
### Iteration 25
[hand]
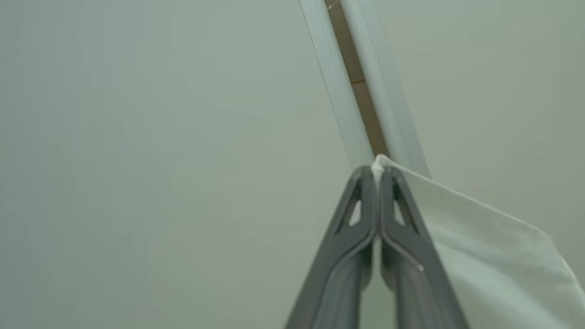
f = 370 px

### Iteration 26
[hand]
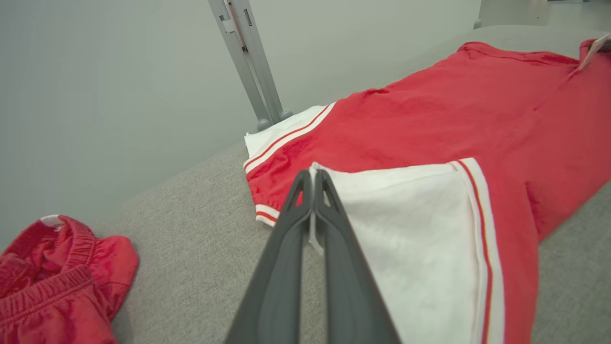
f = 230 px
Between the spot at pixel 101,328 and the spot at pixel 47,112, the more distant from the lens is the spot at pixel 47,112.
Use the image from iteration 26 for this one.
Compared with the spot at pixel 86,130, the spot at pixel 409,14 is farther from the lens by 275 mm.
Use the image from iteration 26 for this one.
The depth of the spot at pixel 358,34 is 687 mm.
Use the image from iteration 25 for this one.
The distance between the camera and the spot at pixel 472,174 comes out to 413 mm.
